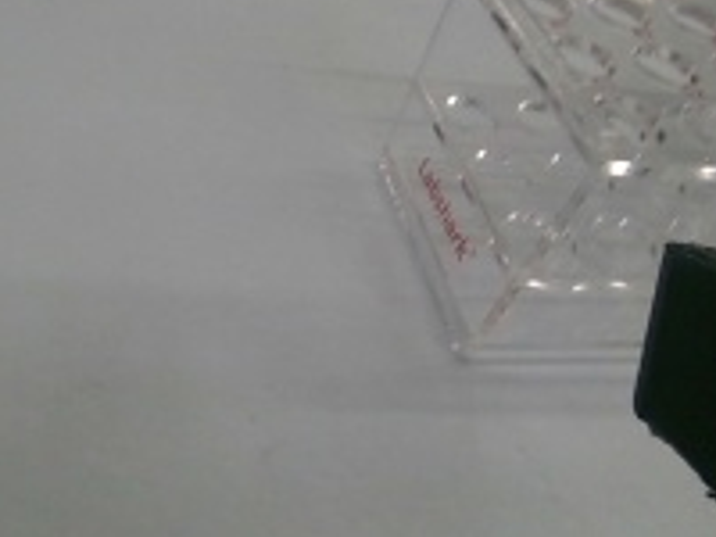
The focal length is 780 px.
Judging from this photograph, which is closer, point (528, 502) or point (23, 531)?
point (23, 531)

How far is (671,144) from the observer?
18.5cm

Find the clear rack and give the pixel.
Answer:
(689, 159)

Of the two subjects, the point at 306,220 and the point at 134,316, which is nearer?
the point at 134,316

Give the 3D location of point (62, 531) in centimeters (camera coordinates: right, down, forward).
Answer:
(-6.0, 5.4, 15.2)

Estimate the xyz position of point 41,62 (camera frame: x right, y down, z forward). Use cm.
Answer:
(-10.6, -6.9, 24.6)

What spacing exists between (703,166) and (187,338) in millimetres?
123

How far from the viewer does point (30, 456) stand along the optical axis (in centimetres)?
15.9

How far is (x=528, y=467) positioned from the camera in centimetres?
20.2

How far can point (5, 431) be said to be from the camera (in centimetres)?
16.1

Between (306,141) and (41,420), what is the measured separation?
0.436 ft

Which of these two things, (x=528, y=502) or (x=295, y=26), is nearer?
(x=528, y=502)

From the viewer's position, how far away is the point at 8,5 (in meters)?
0.261

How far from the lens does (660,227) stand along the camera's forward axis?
21.3cm

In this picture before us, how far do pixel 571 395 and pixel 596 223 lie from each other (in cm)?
4.7

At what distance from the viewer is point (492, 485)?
19.5 cm

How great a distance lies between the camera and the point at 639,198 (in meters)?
0.204

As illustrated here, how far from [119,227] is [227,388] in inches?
2.29
